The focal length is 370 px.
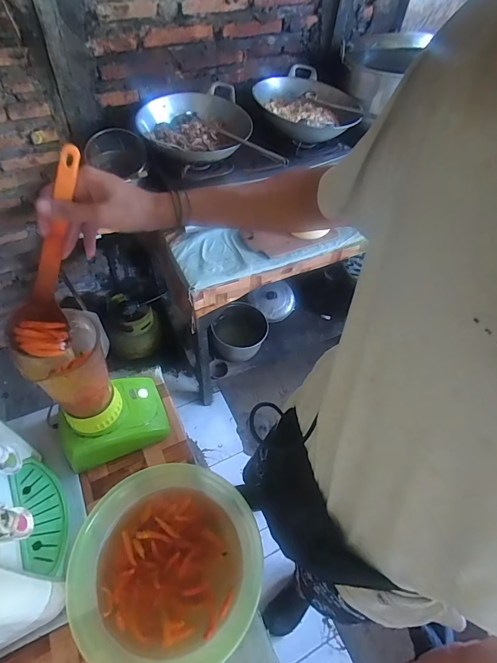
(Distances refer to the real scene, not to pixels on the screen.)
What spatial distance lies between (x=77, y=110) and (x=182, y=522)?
3.998 ft

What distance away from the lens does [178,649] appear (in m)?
0.56

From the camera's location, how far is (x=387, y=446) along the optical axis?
0.37m

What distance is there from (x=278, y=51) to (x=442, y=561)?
5.020 ft

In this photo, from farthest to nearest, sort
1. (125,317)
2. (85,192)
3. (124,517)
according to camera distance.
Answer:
1. (125,317)
2. (124,517)
3. (85,192)

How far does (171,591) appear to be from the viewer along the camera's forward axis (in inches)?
24.11

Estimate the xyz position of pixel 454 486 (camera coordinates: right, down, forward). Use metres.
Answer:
(0.170, 0.128, 0.304)

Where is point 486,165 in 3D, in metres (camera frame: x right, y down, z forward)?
(0.147, -0.102, 0.227)

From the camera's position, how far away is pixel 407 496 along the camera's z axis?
14.33 inches

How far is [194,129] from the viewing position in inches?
47.14

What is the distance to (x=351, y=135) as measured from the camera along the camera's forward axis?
1.29 metres

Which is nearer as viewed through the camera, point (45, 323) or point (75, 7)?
point (45, 323)

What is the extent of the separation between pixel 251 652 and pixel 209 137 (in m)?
1.29

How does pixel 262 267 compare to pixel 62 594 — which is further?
pixel 262 267

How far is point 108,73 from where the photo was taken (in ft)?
3.74

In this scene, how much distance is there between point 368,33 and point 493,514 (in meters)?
1.66

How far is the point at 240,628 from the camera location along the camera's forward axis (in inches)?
21.18

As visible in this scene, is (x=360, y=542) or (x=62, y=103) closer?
(x=360, y=542)

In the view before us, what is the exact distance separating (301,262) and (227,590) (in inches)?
34.94

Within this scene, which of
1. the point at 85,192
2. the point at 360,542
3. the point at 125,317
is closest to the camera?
the point at 85,192

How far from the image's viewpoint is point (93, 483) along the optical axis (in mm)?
739

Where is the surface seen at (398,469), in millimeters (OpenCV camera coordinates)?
(148, 136, 363)

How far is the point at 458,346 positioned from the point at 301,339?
1516mm
